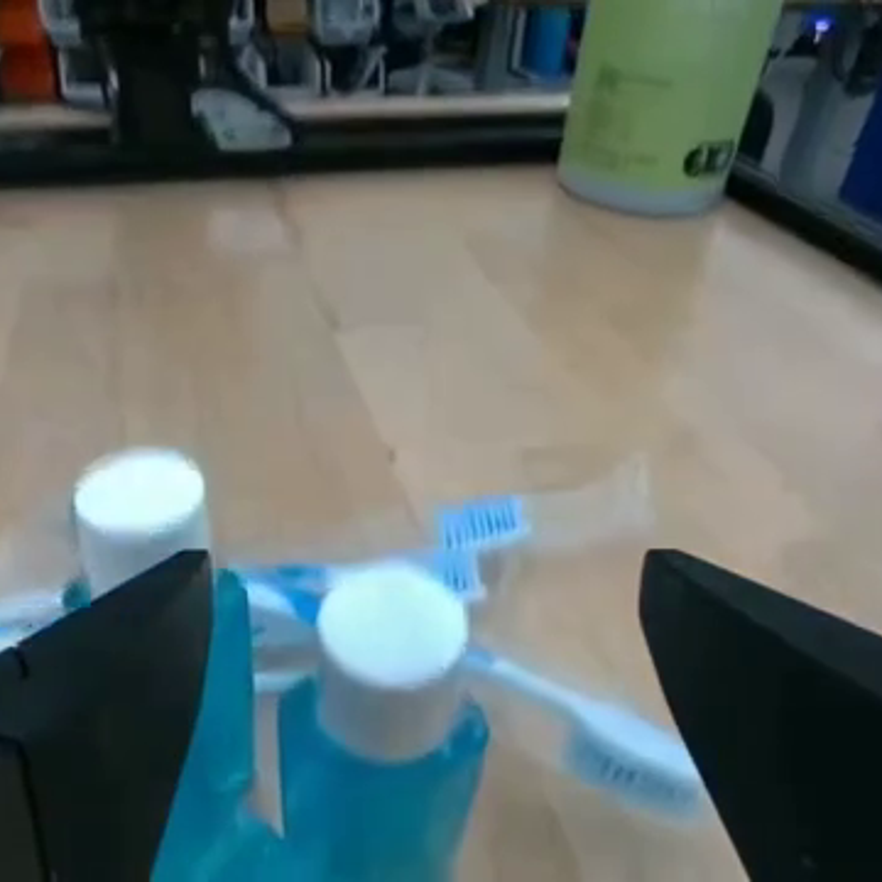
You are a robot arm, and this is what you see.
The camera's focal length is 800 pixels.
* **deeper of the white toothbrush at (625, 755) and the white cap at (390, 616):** white toothbrush
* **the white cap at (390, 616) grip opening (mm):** 19
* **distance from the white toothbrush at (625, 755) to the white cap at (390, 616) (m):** 0.09
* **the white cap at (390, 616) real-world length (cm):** 3
